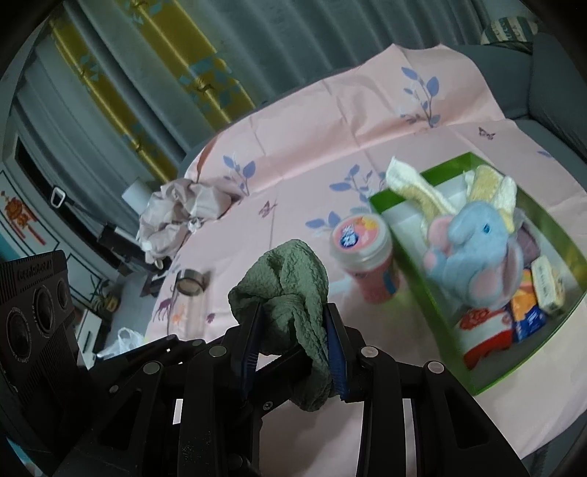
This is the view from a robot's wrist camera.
[request] Give me the depth of the plush elephant at (473, 253). Answer in meters.
[reply] around 0.152 meters
[request] How far is it from the spot at pixel (411, 170) over to the plush elephant at (473, 253) (meters)?
[reply] around 0.159 meters
[request] The spot at pixel (230, 356) and the spot at pixel (457, 335): which one is nearer to the camera?
[reply] the spot at pixel (230, 356)
[request] Does the camera see the spot at pixel (411, 170) from a shorter distance than the spot at pixel (440, 111)?
[reply] yes
[request] Work out how far the spot at pixel (427, 211) is from the camera's viewpoint. Answer in meters.
[reply] around 0.235 meters
[request] Check if the spot at pixel (152, 282) is closer to camera than the spot at pixel (346, 377).
[reply] no
[request] Distance of the spot at pixel (427, 211) relative to the spot at pixel (457, 335) (meters)?
[reply] around 0.148 meters
